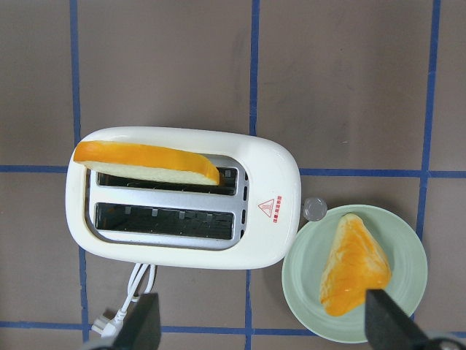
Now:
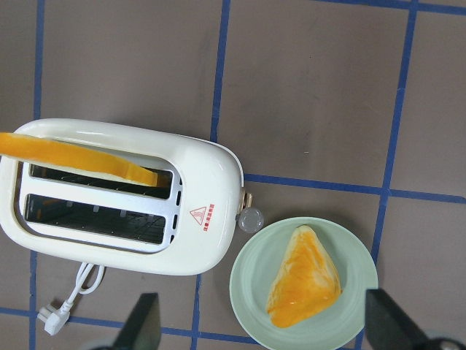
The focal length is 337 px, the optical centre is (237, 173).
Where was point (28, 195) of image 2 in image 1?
[97, 204]
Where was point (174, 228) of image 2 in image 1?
[243, 222]
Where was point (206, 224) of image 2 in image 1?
[276, 216]
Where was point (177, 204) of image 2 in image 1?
[244, 200]
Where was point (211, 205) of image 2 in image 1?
[279, 197]
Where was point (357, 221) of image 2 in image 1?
[400, 204]
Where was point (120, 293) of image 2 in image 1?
[172, 297]
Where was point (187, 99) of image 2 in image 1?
[224, 100]
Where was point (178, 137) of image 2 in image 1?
[238, 135]
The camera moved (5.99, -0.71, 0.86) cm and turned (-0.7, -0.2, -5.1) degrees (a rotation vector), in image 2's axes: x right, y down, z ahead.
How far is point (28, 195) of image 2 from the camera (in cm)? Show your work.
In image 1: (97, 204)
Lens distortion: small
With the camera's turn undone = (97, 204) rotated by (0.7, 0.2, 5.1) degrees = (96, 187)
Disparity in x = 96 - 28 = 68 px
Pixels from centre = 96 - 237 = -141 px
Depth = (focal length × move right - pixels from centre × move ahead) / disparity = (337 × 5.99 - (-141) × 0.86) / 68 = (2018.63 - (-121.26)) / 68 = 2139.89 / 68 = 31.5 cm
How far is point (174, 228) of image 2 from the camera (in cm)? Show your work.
In image 1: (243, 222)
Lens distortion: small
With the camera's turn undone = (243, 222) rotated by (0.7, 0.2, 5.1) degrees = (240, 218)
Disparity in x = 240 - 174 = 66 px
Pixels from centre = 240 - 237 = 3 px
Depth = (focal length × move right - pixels from centre × move ahead) / disparity = (337 × 5.99 - 3 × 0.86) / 66 = (2018.63 - 2.58) / 66 = 2016.05 / 66 = 30.5 cm
